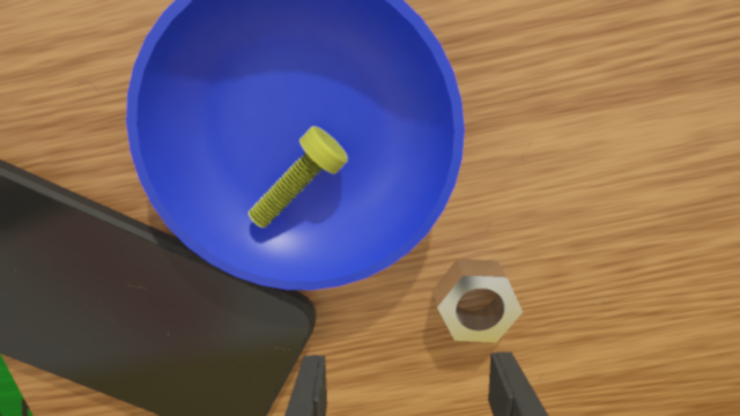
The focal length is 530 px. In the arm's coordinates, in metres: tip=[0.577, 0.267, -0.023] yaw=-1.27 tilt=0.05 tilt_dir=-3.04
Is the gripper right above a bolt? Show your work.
Bolt: pixel (300, 175)
Spot straight below the gripper: (400, 301)
Error right in the picture ≈ -0.032 m
Error up in the picture ≈ 0.054 m
Picture right, in the arm's axes = (cos(yaw), sin(yaw)) = (cos(-1.27), sin(-1.27)) = (0.296, -0.955)
Picture up, in the arm's axes = (-sin(yaw), cos(yaw)) = (0.955, 0.296)
Move = error right × picture right + error up × picture up = -0.032 × (0.296, -0.955) + 0.054 × (0.955, 0.296) = (0.042, 0.047) m
Goal = tip + move = (0.577, 0.267) + (0.042, 0.047) = (0.619, 0.314) m
Distance to move = √(0.042² + 0.047²) = 0.063 m
Lined up (within 0.02 m)? 0.063 ≥ 0.02, so no
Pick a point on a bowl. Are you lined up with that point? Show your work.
Bowl: pixel (251, 116)
Spot straight below the gripper: (400, 301)
Error right in the picture ≈ -0.049 m
Error up in the picture ≈ 0.070 m
Picture right, in the arm's axes = (cos(yaw), sin(yaw)) = (cos(-1.27), sin(-1.27)) = (0.296, -0.955)
Picture up, in the arm's axes = (-sin(yaw), cos(yaw)) = (0.955, 0.296)
Move = error right × picture right + error up × picture up = -0.049 × (0.296, -0.955) + 0.070 × (0.955, 0.296) = (0.052, 0.068) m
Goal = tip + move = (0.577, 0.267) + (0.052, 0.068) = (0.629, 0.335) m
Distance to move = √(0.052² + 0.068²) = 0.086 m
Lined up (within 0.02 m)? 0.086 ≥ 0.02, so no
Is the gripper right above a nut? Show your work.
Nut: pixel (486, 317)
Spot straight below the gripper: (400, 301)
Error right in the picture ≈ 0.030 m
Error up in the picture ≈ -0.003 m
Picture right, in the arm's axes = (cos(yaw), sin(yaw)) = (cos(-1.27), sin(-1.27)) = (0.296, -0.955)
Picture up, in the arm's axes = (-sin(yaw), cos(yaw)) = (0.955, 0.296)
Move = error right × picture right + error up × picture up = 0.030 × (0.296, -0.955) + (-0.003) × (0.955, 0.296) = (0.006, -0.030) m
Goal = tip + move = (0.577, 0.267) + (0.006, -0.030) = (0.583, 0.237) m
Distance to move = √(0.006² + (-0.030)²) = 0.031 m
Lined up (within 0.02 m)? 0.031 ≥ 0.02, so no
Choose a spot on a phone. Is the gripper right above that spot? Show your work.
Phone: pixel (137, 309)
Spot straight below the gripper: (400, 301)
Error right in the picture ≈ -0.095 m
Error up in the picture ≈ 0.002 m
Picture right, in the arm's axes = (cos(yaw), sin(yaw)) = (cos(-1.27), sin(-1.27)) = (0.296, -0.955)
Picture up, in the arm's axes = (-sin(yaw), cos(yaw)) = (0.955, 0.296)
Move = error right × picture right + error up × picture up = -0.095 × (0.296, -0.955) + 0.002 × (0.955, 0.296) = (-0.026, 0.091) m
Goal = tip + move = (0.577, 0.267) + (-0.026, 0.091) = (0.551, 0.358) m
Distance to move = √((-0.026)² + 0.091²) = 0.095 m
Lined up (within 0.02 m)? 0.095 ≥ 0.02, so no
